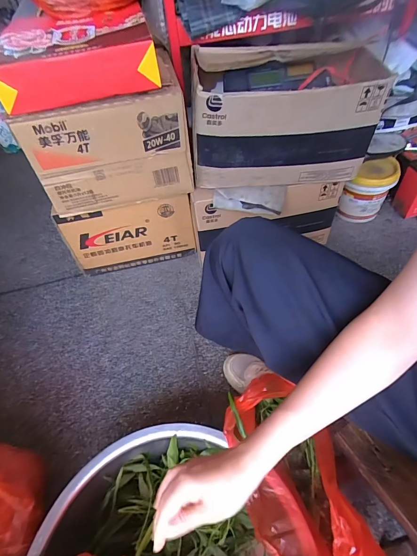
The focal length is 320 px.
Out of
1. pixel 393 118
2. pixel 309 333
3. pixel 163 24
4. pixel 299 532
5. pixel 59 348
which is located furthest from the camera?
pixel 393 118

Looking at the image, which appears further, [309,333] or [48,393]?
[48,393]

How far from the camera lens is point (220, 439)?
0.563 meters

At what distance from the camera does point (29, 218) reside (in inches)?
46.34

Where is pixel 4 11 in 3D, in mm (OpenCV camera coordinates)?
(-532, -692, 820)

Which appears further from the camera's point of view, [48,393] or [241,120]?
[48,393]

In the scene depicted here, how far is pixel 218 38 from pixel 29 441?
3.283ft

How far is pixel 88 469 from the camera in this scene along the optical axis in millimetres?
542

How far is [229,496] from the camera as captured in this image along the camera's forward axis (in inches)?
12.92

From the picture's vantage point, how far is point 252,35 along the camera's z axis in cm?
72.2

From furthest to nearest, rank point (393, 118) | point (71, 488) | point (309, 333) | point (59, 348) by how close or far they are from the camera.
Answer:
point (393, 118) → point (59, 348) → point (71, 488) → point (309, 333)

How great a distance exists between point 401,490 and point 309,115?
648 mm

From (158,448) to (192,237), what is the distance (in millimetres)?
576

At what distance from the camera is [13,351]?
0.838 meters

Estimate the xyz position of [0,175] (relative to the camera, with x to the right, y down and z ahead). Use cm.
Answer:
(-87.3, -43.0, 132.5)

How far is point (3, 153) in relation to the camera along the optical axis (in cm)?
144.3

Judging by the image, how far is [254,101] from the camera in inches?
23.68

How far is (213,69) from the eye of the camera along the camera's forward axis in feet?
2.275

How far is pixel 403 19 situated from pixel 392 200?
0.487m

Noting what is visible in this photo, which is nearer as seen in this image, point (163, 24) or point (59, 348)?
point (163, 24)

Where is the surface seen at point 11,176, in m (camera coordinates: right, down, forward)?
(-0.832, -0.429, 1.329)

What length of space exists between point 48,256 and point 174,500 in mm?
911

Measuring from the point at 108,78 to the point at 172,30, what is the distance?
0.247m
